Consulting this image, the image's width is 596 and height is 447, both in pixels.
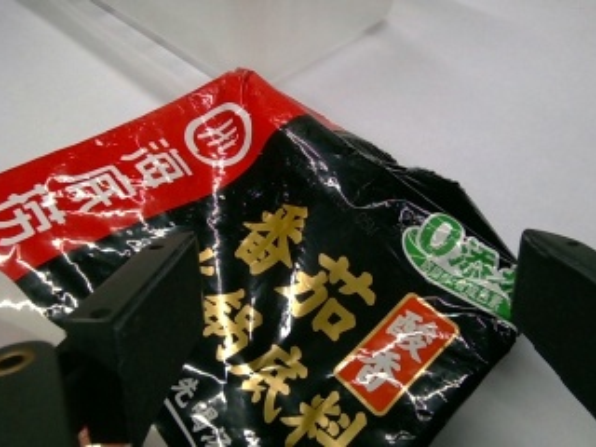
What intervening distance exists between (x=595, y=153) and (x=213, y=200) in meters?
0.18

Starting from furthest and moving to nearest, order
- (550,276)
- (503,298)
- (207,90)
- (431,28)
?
1. (431,28)
2. (207,90)
3. (503,298)
4. (550,276)

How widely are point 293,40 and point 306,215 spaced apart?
0.11 m

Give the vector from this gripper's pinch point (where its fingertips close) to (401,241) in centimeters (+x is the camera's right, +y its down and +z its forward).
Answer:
(1.4, -0.1, 0.4)

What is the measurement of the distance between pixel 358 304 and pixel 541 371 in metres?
0.07

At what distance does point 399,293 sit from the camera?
0.11 meters

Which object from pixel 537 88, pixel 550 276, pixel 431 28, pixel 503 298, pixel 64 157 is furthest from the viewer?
pixel 431 28

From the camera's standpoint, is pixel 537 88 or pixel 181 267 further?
pixel 537 88

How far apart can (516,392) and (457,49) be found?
198 millimetres

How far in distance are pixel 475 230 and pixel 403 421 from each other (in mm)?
58

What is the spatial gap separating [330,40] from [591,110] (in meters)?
0.14

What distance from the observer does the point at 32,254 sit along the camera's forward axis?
0.11m

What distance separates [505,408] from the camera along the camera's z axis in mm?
119

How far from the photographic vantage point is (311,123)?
0.465ft

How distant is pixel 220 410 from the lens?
0.330 feet

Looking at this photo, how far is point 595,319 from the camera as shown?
0.214 ft

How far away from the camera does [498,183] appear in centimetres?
17.3

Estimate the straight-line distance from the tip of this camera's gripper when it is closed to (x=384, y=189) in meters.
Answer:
0.02

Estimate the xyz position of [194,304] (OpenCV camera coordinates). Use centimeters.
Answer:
(-2.2, 1.7, 8.7)

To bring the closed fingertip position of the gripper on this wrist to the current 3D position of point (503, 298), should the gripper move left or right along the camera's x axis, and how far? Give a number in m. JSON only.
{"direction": "right", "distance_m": 0.039}

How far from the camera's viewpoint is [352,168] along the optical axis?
0.418 feet

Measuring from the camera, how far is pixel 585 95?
213mm

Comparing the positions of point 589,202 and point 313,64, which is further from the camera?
point 313,64

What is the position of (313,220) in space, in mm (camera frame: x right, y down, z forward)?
(5, -1, 121)

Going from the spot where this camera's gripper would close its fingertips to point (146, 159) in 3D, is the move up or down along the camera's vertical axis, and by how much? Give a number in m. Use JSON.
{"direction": "up", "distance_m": 0.028}

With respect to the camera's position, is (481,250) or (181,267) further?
(481,250)

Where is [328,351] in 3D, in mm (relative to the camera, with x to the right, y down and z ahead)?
(8, 34, 107)
